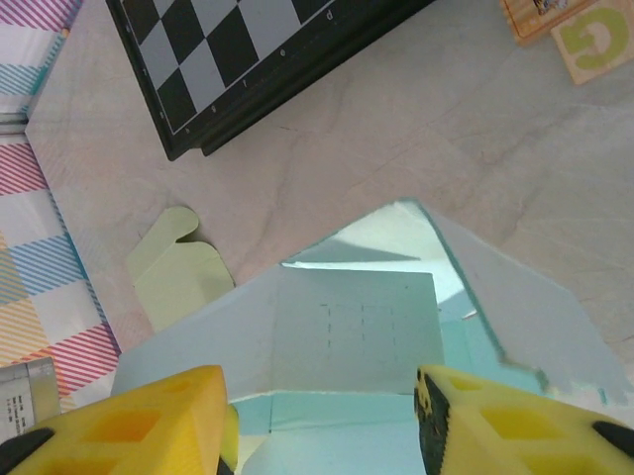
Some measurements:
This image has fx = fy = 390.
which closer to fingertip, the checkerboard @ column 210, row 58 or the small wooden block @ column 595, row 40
The small wooden block
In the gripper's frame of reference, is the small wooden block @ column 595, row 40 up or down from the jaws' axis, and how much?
3.0 inches up
